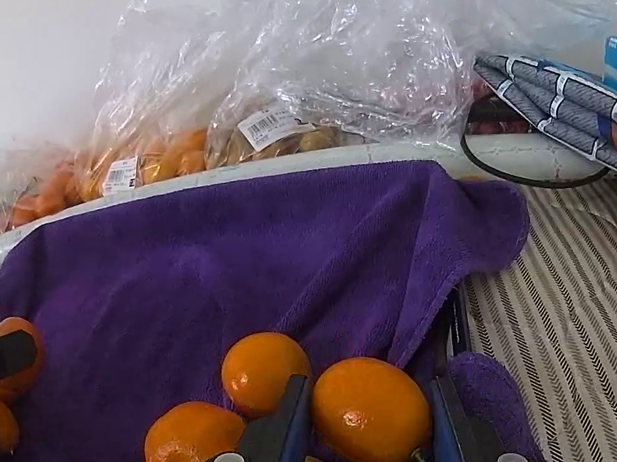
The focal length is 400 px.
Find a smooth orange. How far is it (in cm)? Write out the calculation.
Location: (371, 413)
Endpoints: (336, 451), (404, 372)
Span in pixels = sqrt((404 - 336)**2 + (451 - 372)**2) = 104 px
True span ~ 2.9 cm
Distance from the camera = focal length * true span / span in pixels = 400 * 2.9 / 104 = 11.2 cm
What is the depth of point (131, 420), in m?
0.159
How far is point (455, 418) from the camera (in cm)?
9.5
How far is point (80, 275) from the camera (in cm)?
24.7
